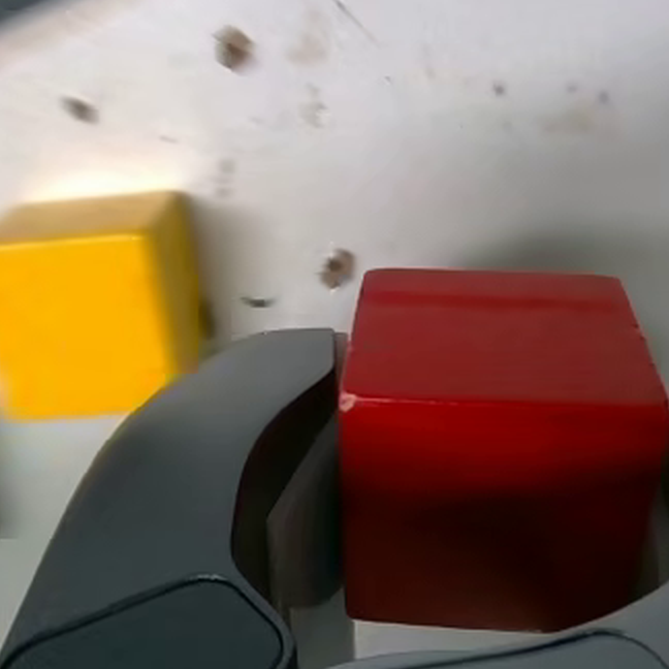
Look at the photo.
Would the red cube make it through a 0.7 inches-wide passage? Format: JSON
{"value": false}
